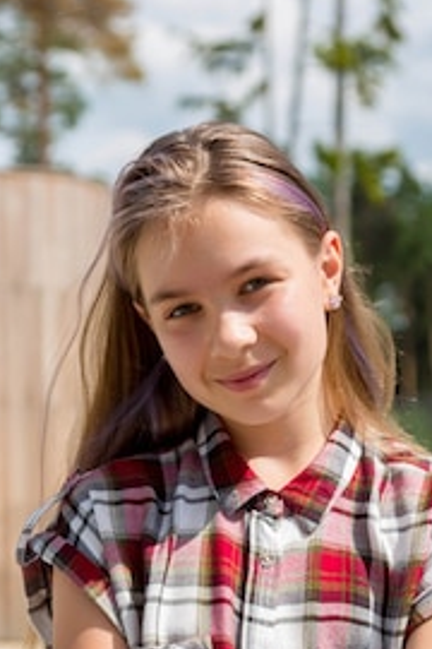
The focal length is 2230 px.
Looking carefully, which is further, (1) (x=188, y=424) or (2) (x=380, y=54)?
(2) (x=380, y=54)

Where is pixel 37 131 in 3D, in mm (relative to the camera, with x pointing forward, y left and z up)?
(54802, 4353, 4695)

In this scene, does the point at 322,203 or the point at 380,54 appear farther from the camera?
the point at 380,54

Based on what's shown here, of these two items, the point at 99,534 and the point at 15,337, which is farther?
the point at 15,337

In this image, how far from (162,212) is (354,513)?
42 cm

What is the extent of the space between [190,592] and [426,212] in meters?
70.0

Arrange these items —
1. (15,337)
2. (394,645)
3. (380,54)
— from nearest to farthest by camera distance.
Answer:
(394,645) < (15,337) < (380,54)

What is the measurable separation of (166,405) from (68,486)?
191mm

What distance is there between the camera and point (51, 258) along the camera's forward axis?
54.5 ft

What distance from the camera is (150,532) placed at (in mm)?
2612

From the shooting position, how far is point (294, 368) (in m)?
2.66

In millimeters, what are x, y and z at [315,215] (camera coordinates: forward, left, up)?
(2720, -121, 132)

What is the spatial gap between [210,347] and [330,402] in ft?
0.74

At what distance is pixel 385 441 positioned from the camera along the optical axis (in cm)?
277

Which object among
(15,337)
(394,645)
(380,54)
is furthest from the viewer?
(380,54)

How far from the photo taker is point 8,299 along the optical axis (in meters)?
16.5

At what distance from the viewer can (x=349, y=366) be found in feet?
9.24

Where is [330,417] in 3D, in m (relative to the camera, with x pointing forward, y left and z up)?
(2.77, -0.14, -0.11)

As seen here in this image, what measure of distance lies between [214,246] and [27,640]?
22.1 inches

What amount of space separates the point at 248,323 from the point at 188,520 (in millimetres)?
242

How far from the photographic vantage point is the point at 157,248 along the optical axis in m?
2.64

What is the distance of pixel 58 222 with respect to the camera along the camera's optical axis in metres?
16.6

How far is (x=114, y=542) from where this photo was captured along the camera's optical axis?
102 inches
